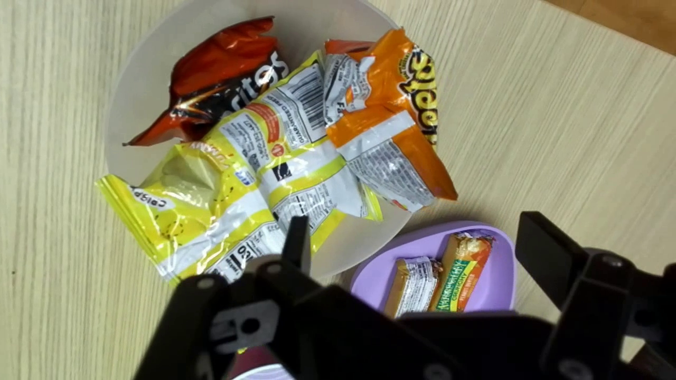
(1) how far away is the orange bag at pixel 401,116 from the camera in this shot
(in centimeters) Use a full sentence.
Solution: From the lens, the orange bag at pixel 401,116 is about 20.4 cm away.
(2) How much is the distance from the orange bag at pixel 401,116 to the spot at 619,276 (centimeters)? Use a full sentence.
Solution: As the crow flies, the orange bag at pixel 401,116 to the spot at 619,276 is 12.6 cm.
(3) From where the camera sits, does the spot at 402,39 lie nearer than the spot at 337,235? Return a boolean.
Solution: True
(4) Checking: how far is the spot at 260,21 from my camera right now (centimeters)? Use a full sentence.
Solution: The spot at 260,21 lies at roughly 24.4 cm from the camera.
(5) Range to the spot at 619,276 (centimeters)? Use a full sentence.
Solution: The estimated depth of the spot at 619,276 from the camera is 10.2 cm.
